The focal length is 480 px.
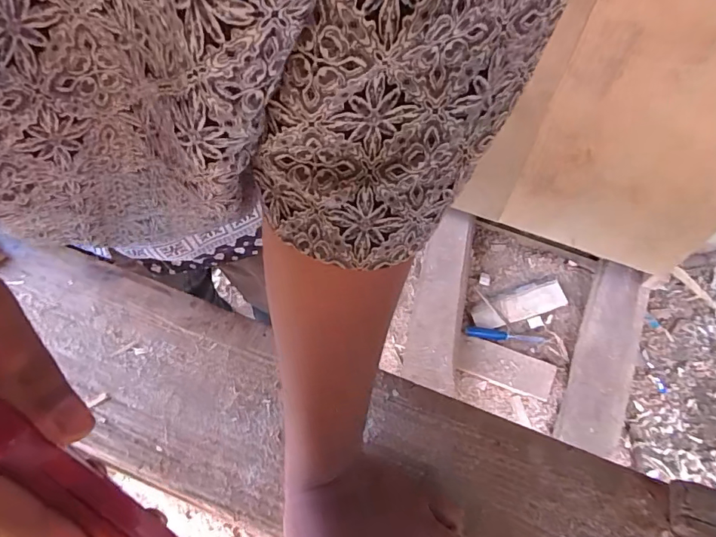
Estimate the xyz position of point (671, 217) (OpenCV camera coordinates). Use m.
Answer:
(0.671, -0.109, 1.020)

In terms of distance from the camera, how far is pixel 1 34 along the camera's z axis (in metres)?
0.170

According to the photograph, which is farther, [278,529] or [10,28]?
[278,529]

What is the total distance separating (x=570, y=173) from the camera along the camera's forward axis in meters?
1.006

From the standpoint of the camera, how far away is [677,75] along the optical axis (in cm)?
77.6

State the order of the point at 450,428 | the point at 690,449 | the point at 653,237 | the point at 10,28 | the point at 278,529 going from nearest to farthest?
the point at 10,28, the point at 278,529, the point at 450,428, the point at 653,237, the point at 690,449

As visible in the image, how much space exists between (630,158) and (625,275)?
414 millimetres

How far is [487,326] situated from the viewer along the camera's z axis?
1.208 m

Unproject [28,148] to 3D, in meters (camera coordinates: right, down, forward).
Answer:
(-0.147, -0.053, 0.213)

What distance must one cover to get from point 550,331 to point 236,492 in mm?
1052

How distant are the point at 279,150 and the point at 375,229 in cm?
5.3

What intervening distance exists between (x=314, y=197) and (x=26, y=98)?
0.401 ft

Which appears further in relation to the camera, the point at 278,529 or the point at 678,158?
the point at 678,158

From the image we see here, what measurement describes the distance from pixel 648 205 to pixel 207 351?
0.980 meters

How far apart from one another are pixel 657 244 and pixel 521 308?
1.134ft

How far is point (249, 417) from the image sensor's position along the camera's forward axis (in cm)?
40.7

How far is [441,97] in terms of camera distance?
0.580 ft

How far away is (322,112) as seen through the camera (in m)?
0.172

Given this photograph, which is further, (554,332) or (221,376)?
(554,332)

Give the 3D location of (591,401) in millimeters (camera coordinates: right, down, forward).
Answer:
(546, 312, 1117)

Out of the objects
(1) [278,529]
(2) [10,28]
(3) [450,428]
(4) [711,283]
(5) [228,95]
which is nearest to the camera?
(5) [228,95]

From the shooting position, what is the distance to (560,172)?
1007 mm

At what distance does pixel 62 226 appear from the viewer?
0.931 ft
